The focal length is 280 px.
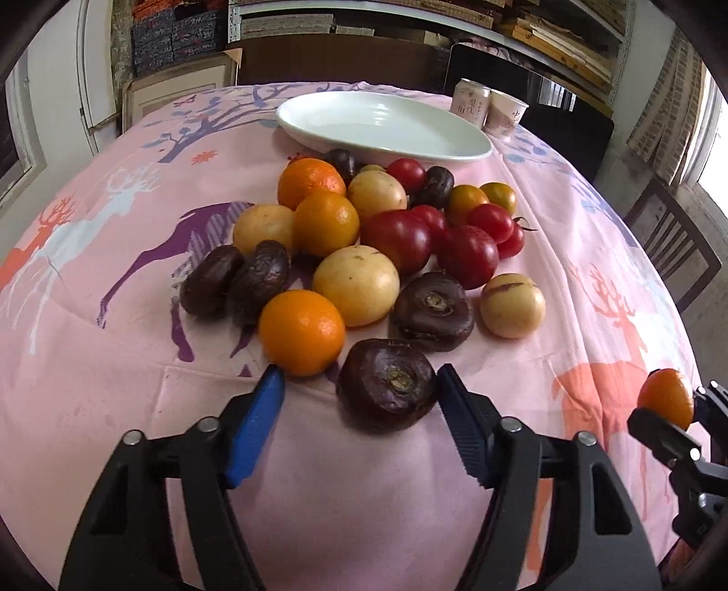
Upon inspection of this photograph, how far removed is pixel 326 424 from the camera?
0.113 metres

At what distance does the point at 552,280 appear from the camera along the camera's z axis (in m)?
0.181

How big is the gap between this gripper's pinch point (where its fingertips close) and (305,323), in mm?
39

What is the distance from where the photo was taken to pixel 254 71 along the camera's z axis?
826 mm

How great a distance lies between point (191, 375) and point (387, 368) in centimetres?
9.5

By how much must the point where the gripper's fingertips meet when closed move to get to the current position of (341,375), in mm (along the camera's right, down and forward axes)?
(-7, -4, -19)

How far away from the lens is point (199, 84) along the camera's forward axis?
2.571 feet

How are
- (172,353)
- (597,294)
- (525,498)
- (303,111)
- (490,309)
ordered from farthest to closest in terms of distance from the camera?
1. (303,111)
2. (597,294)
3. (490,309)
4. (172,353)
5. (525,498)

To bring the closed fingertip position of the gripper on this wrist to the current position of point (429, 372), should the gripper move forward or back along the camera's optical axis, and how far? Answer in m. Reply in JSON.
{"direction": "back", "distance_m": 0.018}

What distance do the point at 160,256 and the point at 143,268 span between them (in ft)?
0.051

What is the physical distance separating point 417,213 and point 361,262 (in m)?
0.069

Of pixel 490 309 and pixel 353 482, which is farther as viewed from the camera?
pixel 490 309

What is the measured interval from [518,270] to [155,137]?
500mm

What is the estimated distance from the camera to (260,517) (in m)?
0.083

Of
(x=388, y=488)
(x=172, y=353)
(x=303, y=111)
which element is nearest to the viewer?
(x=388, y=488)

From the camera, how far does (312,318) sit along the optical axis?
111mm

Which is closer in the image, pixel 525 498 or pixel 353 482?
pixel 525 498

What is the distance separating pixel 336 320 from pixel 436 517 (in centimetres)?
9.7

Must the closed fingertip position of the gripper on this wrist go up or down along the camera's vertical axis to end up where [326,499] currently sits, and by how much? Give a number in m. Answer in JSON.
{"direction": "down", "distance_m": 0.047}

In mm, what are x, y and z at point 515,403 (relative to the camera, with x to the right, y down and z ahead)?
(81, 55, 123)

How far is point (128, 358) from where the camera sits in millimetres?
114

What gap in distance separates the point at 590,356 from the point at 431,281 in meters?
0.133

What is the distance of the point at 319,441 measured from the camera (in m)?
0.108

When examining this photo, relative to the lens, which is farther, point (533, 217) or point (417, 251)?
point (533, 217)

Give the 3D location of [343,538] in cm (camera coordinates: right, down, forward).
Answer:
(-0.6, 9.5, 8.1)

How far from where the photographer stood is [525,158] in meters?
0.344

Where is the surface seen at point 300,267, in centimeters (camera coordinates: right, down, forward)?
(-3.5, -1.9, 16.5)
